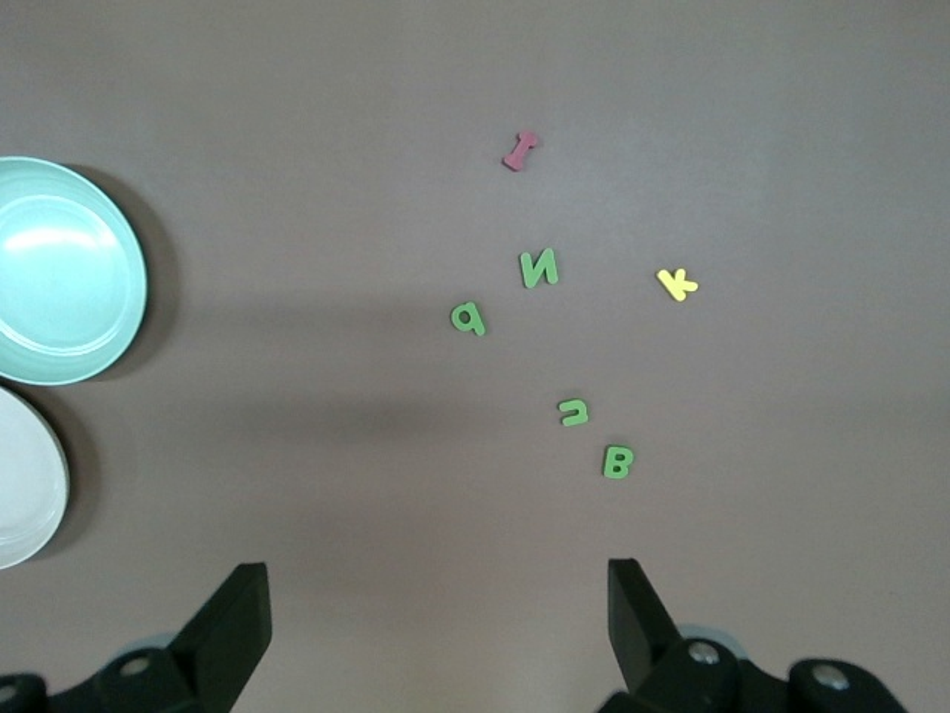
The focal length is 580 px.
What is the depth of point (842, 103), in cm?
48.5
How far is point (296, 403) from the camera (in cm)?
54.3
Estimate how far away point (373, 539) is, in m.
0.568
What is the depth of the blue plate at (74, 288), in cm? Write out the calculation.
Actual size ≈ 18.4 cm
Opposite edges: (73, 173), (73, 382)
Size in the image = 382 − 173 = 209 px
Depth = focal length × actual size ÷ size in the image = 580 × 18.4 ÷ 209 = 51.1 cm
